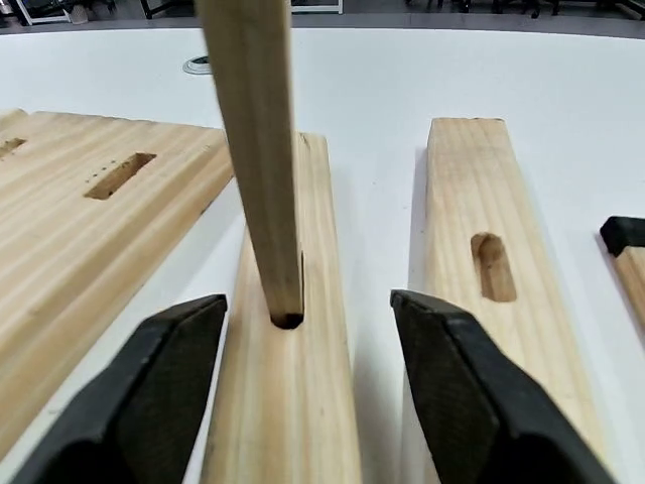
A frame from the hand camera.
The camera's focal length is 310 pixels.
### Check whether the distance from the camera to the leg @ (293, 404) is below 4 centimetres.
no

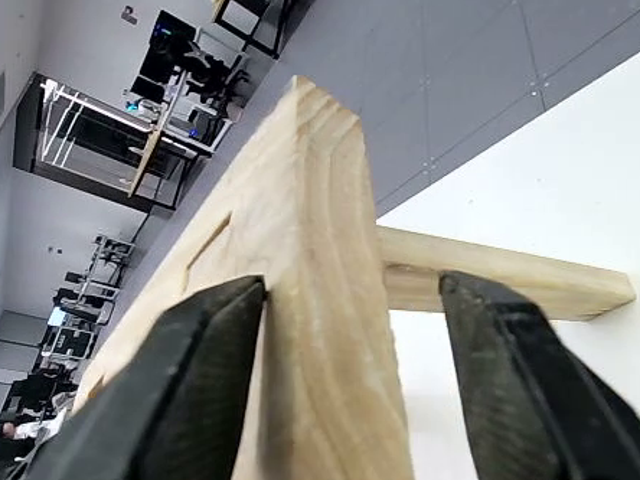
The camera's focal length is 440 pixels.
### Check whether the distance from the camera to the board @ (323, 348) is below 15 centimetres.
yes

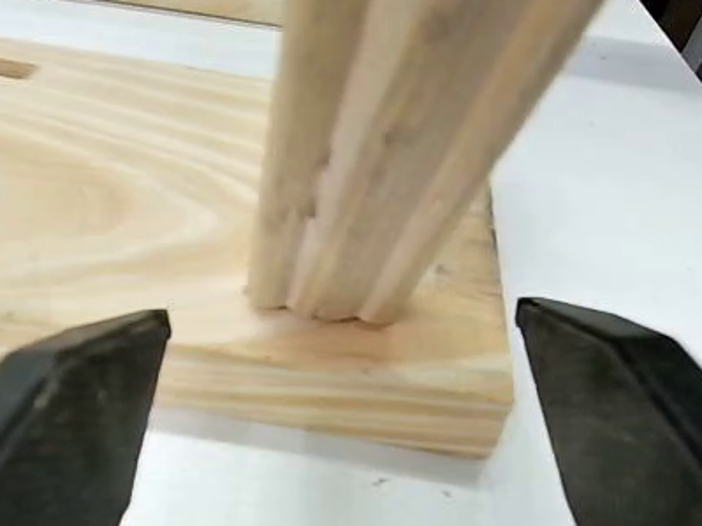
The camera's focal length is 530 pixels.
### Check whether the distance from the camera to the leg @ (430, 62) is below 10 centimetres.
yes

